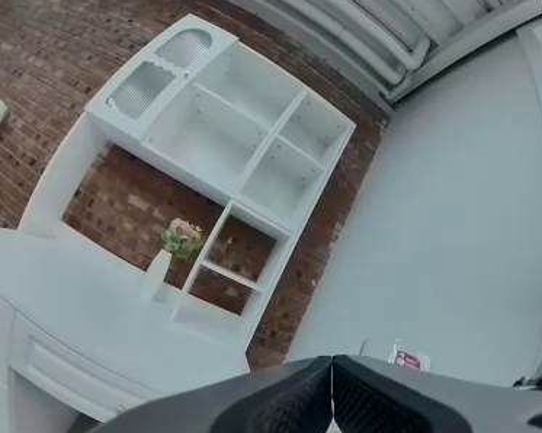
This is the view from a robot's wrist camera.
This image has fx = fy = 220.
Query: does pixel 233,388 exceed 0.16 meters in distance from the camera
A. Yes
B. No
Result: B.
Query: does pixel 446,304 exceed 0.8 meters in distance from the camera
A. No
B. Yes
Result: A.
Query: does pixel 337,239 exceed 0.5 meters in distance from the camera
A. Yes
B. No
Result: A.
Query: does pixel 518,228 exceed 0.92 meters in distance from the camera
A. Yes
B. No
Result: B.
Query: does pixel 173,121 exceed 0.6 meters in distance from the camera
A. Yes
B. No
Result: A.
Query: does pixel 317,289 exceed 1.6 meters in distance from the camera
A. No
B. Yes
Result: A.
